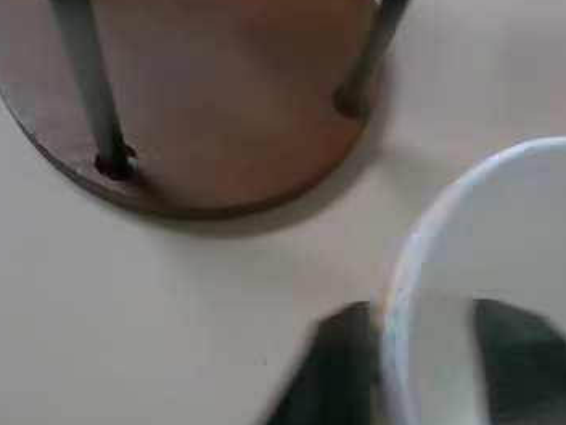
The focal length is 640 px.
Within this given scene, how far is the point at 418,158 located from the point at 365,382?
119 mm

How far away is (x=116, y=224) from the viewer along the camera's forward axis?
16.7 cm

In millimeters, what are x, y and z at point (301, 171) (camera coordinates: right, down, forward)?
(5, -11, 176)

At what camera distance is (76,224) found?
0.17m

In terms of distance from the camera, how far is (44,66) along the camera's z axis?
17.5 centimetres

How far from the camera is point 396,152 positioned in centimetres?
18.7

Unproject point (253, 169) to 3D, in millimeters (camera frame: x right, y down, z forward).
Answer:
(-8, -11, 174)

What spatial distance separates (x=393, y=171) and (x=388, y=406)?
111mm

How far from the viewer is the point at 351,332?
0.09 meters

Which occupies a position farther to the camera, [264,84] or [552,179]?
[264,84]

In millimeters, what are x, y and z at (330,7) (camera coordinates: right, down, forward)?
(15, -61, 195)

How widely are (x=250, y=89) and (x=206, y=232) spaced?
0.04m

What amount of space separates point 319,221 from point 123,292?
0.05 metres

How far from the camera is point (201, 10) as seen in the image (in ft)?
0.61

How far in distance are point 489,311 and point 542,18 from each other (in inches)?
6.03

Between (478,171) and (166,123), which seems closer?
(478,171)

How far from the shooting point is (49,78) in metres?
0.17

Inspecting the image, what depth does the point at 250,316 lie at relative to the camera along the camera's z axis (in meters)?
0.17

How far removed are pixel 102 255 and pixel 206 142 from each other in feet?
0.13

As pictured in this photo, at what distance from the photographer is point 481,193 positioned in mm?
105

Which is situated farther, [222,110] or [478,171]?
[222,110]
